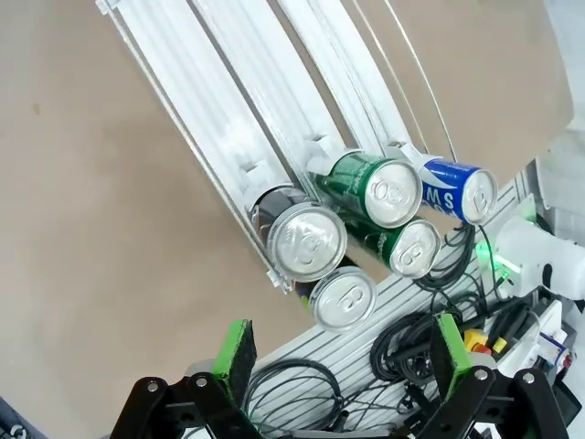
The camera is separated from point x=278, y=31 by 306 mm.
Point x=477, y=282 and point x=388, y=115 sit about 533 mm from each other.
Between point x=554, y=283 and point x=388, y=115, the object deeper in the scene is point x=554, y=283.
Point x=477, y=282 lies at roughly 693 mm from the camera.
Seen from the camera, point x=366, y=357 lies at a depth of 662 mm.
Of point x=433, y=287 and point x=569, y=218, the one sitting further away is point x=569, y=218.
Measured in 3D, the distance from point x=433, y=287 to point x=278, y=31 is 566 mm.
